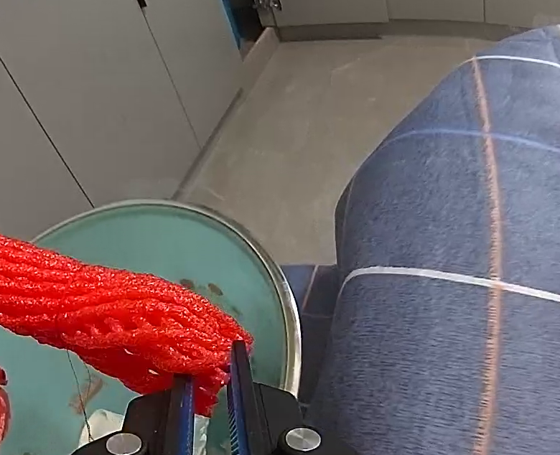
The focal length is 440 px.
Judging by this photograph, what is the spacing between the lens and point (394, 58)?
151.2cm

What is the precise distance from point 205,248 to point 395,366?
13.5 cm

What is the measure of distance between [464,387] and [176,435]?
0.098m

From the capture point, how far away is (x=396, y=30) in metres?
1.582

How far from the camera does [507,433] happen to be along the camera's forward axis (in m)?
0.117

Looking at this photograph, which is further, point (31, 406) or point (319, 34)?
point (319, 34)

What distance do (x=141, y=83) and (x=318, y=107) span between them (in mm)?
633

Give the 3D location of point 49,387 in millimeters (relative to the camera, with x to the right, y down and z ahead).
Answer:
(-168, 120, 281)

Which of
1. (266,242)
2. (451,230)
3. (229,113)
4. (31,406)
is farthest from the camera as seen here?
(229,113)

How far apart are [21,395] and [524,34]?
0.461m

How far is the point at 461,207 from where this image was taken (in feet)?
0.604

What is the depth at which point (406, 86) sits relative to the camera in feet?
4.539

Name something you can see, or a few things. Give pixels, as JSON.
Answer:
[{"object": "red foam net sleeve", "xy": [81, 308]}]

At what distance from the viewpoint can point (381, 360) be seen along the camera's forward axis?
0.146 meters

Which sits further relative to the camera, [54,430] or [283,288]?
[54,430]

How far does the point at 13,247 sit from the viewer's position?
0.121m

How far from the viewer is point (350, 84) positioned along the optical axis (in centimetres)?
144.1

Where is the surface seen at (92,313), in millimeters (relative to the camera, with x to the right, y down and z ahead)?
(-49, 23, 109)
